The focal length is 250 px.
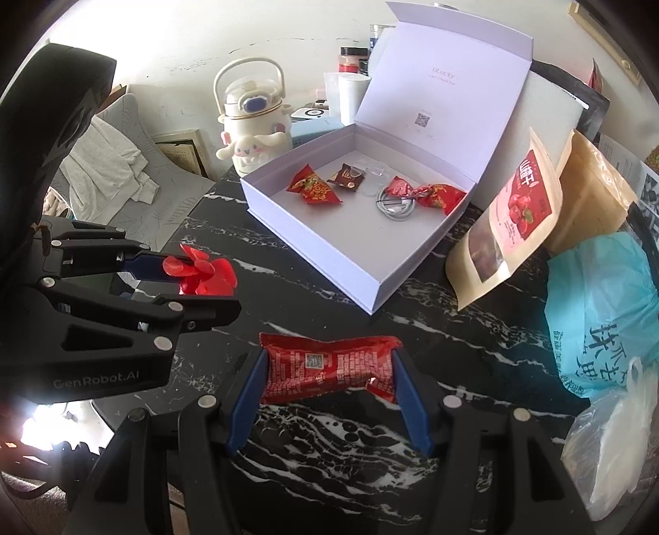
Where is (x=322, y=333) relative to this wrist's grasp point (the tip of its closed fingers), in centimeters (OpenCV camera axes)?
(-0.6, 1.1, 11.2)

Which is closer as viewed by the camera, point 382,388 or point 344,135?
point 382,388

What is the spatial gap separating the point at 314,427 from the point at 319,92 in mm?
604

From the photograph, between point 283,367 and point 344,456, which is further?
point 344,456

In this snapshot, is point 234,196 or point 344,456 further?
point 234,196

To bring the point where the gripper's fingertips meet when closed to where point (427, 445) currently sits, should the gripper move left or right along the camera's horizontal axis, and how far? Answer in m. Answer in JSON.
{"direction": "right", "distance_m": 0.030}

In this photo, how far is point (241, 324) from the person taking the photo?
0.814 ft

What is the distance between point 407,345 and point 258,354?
16.9 centimetres

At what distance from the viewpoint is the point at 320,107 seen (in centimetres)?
47.2

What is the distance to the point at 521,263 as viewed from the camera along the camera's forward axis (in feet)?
0.482

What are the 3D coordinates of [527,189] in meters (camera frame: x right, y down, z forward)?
(0.156, -0.075, 0.142)

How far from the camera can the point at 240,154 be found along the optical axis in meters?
0.284

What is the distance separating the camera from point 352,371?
0.365ft

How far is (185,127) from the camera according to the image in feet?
2.291

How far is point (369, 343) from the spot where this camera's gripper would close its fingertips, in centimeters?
2.3

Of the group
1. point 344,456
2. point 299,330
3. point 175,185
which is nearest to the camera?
point 344,456

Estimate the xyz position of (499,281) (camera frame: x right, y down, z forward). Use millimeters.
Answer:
(143, -3, 176)

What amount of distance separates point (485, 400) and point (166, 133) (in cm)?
122.0

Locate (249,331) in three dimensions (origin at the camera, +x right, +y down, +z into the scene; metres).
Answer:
(-0.078, 0.047, 0.244)

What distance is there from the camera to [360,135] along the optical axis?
14.20 inches

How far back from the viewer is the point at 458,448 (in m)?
0.053

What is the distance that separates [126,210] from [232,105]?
26.60 inches

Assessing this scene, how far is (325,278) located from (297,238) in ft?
0.173

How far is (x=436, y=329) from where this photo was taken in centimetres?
23.8

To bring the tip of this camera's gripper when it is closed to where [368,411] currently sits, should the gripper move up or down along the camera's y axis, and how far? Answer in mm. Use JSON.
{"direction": "down", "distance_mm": 76}

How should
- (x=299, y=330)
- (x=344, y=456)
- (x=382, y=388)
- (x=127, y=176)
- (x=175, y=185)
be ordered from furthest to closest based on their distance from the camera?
(x=175, y=185) → (x=127, y=176) → (x=299, y=330) → (x=344, y=456) → (x=382, y=388)

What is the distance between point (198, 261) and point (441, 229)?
23.4cm
